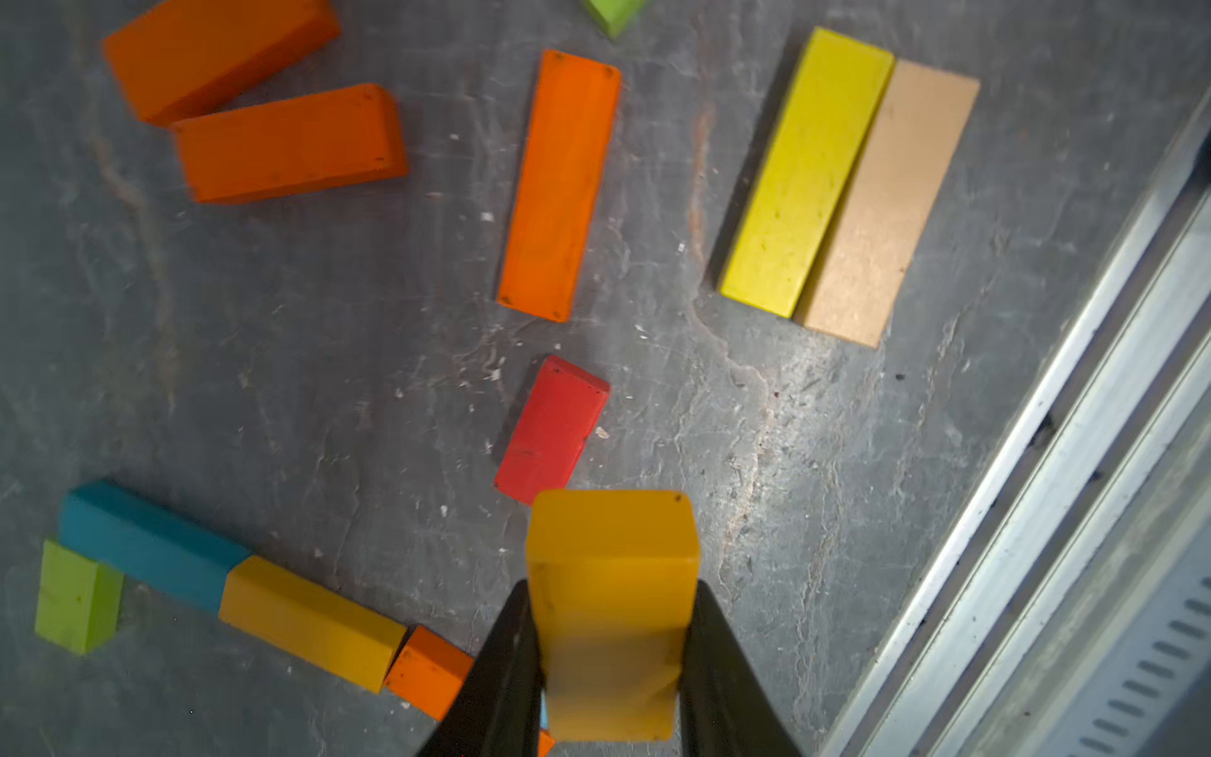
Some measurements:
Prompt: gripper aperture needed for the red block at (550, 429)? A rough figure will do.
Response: 3 cm

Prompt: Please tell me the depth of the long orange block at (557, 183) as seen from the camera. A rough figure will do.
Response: 16 cm

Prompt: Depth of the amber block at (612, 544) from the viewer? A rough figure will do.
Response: 7 cm

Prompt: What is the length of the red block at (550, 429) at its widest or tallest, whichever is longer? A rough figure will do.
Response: 6 cm

